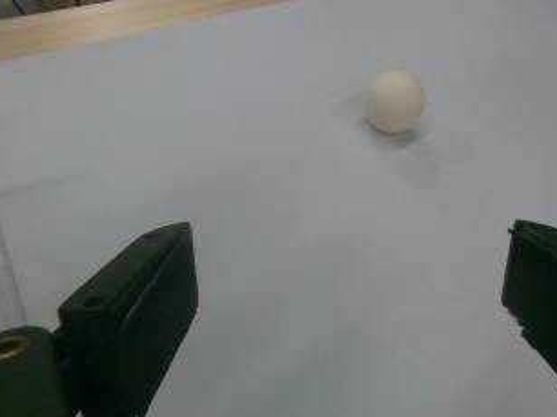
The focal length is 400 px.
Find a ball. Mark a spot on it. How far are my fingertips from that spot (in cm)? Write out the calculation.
Where the fingertips would meet: at (347, 241), depth ≈ 11.2 cm
Ball: at (395, 102), depth ≈ 24.7 cm
Ahead = object depth − fingertip depth = 24.7 − 11.2 = 13.5 cm
Right of the fingertips ≈ 4.3 cm
Down from the fingertips ≈ -7.9 cm
Total distance = √(ahead² + right² + down²) = √(13.5² + 4.3² + (-7.9)²) = 16.2 cm
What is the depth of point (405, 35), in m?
0.36
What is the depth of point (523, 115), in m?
0.30
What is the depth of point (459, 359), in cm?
18.2
